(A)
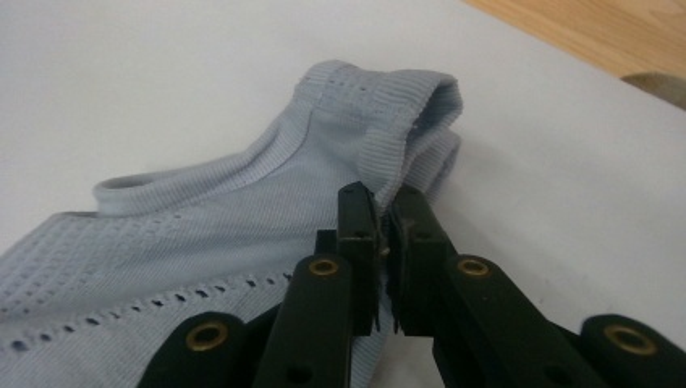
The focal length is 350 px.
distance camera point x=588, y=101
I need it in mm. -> ~144 millimeters
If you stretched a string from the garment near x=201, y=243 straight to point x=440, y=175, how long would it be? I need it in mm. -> ~81 millimeters
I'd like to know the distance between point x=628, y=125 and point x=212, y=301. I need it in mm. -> ~165 millimeters
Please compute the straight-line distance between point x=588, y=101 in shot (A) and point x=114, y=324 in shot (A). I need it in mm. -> ~184 millimeters
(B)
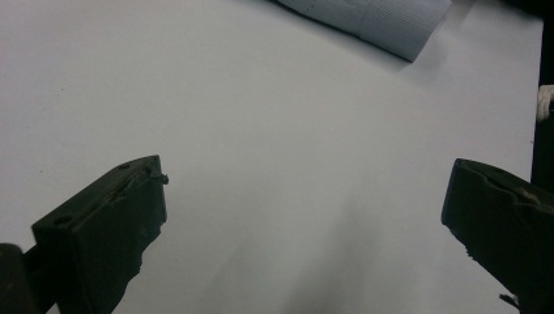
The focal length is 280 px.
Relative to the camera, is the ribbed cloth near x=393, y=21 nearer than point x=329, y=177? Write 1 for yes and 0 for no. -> 0
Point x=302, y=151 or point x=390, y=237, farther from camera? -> point x=302, y=151
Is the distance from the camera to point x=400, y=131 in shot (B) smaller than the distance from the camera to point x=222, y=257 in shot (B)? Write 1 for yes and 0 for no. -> 0
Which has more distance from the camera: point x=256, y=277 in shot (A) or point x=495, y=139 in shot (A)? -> point x=495, y=139 in shot (A)
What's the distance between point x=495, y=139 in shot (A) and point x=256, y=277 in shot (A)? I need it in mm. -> ~105 millimeters
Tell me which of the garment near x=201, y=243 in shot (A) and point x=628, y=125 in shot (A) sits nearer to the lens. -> the garment near x=201, y=243 in shot (A)
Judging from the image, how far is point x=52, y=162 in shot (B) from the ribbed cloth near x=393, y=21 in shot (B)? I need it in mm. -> ~261 millimeters
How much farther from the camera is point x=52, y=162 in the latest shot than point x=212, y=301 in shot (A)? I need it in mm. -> 56 millimeters
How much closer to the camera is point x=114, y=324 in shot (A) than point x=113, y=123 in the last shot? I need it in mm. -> 81 millimeters
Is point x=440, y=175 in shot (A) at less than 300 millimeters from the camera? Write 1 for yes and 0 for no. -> 1
